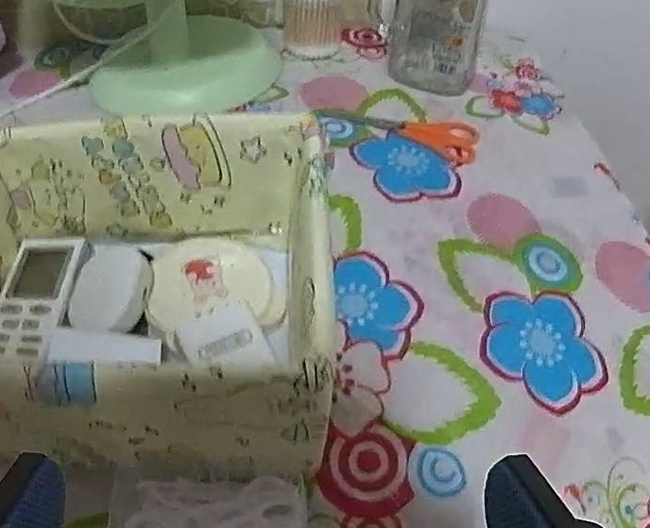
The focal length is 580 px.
Can you estimate how far the surface at 297,214 is from the surface at 265,371?
11.7 centimeters.

Can you estimate how far the surface at 538,137 is from the surface at 348,195?
18.5 centimeters.

Can you estimate how far the surface at 66,329 is from the surface at 289,414?
13.0 centimeters.

Could you estimate how far the surface at 66,329 is from the camera?
26.6 centimeters.

